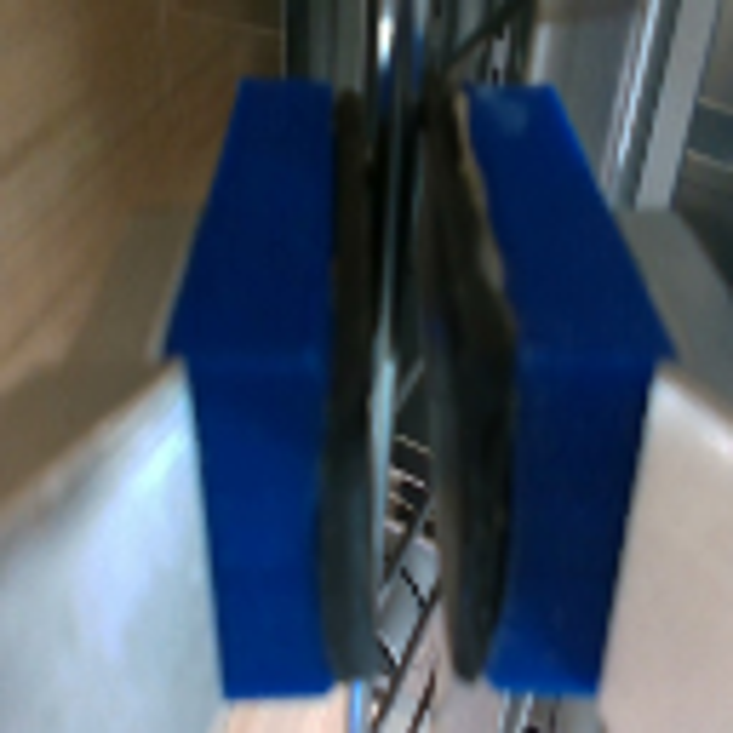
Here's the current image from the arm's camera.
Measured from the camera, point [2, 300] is 4.9 inches away.
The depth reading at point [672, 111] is 9.8 inches.
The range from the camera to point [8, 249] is 4.9 inches.
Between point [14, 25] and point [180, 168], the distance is 2.3 inches.
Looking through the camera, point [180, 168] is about 6.8 inches away.
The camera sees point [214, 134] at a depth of 7.4 inches.
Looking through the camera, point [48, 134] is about 5.1 inches away.
